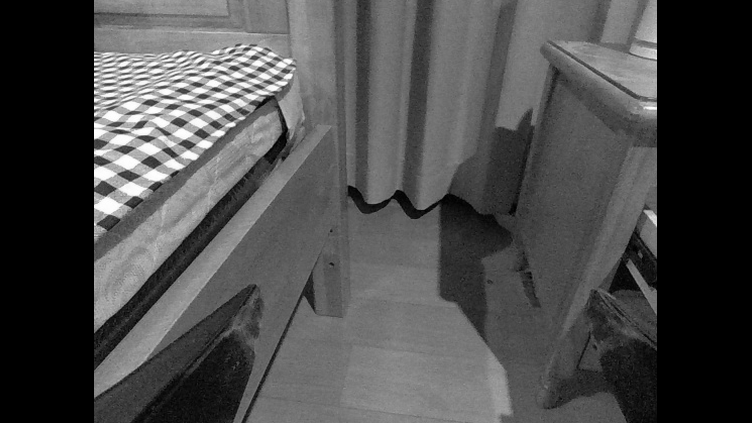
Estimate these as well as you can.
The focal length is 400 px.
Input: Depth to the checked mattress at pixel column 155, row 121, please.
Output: 29 cm.
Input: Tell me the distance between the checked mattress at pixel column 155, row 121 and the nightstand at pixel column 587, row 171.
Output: 46 cm.
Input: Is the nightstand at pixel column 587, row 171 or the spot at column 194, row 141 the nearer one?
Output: The spot at column 194, row 141.
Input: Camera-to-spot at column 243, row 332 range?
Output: 9 cm.
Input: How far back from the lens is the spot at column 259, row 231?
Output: 35 cm.
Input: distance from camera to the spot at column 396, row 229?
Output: 103 cm.
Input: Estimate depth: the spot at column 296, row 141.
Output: 50 cm.
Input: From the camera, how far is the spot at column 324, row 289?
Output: 72 cm.
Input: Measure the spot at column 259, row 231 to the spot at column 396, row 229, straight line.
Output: 70 cm.
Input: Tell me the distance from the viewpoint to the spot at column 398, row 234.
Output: 101 cm.
